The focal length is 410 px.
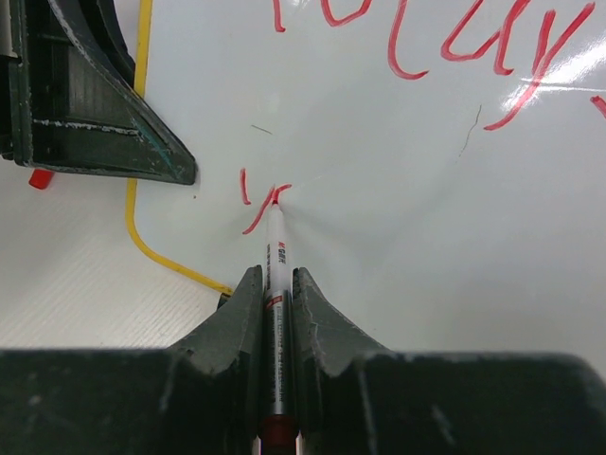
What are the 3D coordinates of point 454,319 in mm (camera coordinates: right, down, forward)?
(78, 47, 213)

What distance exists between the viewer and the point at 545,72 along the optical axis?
15.6 centimetres

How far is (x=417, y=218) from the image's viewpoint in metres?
0.195

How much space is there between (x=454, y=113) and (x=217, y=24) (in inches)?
4.32

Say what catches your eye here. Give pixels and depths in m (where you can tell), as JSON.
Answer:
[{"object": "red marker cap", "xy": [41, 178]}, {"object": "white marker", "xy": [275, 256], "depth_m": 0.156}]

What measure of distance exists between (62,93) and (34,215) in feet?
0.419

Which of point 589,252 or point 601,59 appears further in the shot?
point 589,252

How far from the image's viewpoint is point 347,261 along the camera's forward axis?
21.6 cm

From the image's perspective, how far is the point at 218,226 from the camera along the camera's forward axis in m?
0.229

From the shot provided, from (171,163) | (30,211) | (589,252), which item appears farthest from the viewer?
(30,211)

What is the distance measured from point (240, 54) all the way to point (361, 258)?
0.376ft

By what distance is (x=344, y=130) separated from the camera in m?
0.186

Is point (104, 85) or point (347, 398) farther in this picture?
point (104, 85)

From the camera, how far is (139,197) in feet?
0.773

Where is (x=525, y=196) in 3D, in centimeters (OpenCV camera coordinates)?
(9.4, -1.3, 17.7)

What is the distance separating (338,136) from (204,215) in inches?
3.50

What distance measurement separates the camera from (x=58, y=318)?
25.6 centimetres

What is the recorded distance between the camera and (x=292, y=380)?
95mm
